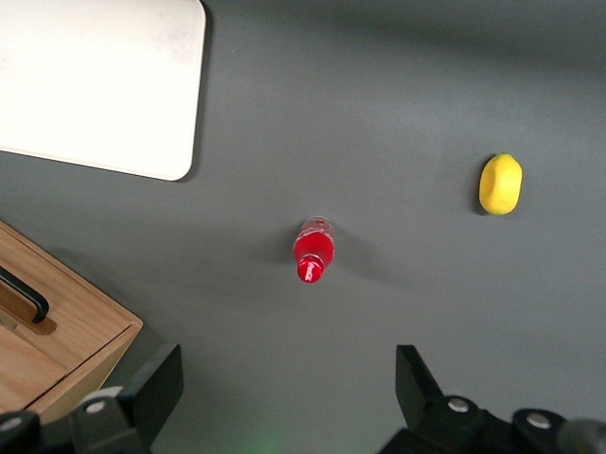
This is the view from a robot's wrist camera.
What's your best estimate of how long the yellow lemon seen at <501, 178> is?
Best guess, 8.5 cm.

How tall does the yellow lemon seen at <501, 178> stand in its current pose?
It stands 5.3 cm high.

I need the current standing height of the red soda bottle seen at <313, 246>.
Its top is 19.1 cm up.

